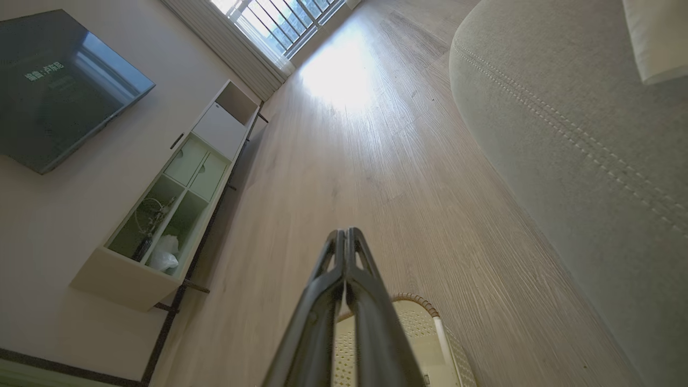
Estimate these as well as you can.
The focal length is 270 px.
Range to pixel column 254, row 157 in metres? Reply in plain English.

The photo places pixel column 254, row 157 at a depth of 2.17 m.

Between pixel column 305, row 220 and pixel column 69, row 83, which is at greater depth? Reply in plain English.

From the camera's viewpoint, the farther of pixel column 305, row 220 and pixel column 69, row 83 is pixel column 69, row 83.

Between pixel column 181, row 84 and the wall television near column 59, row 81, which is nearer the lens? Reply in plain English.

Of pixel column 181, row 84 and the wall television near column 59, row 81, the one nearer the lens is the wall television near column 59, row 81.

Which one is deeper in the image, pixel column 178, row 156 or pixel column 353, row 53? Reply in plain English.

Depth comparison of pixel column 353, row 53 and pixel column 178, row 156: the farther is pixel column 353, row 53.

Could you work out the distance between the wall television near column 59, row 81 and pixel column 305, row 220 in metres? Reply in plain English.

Measured in 3D, the distance from the wall television near column 59, row 81 to pixel column 305, row 220 is 1.58 m.

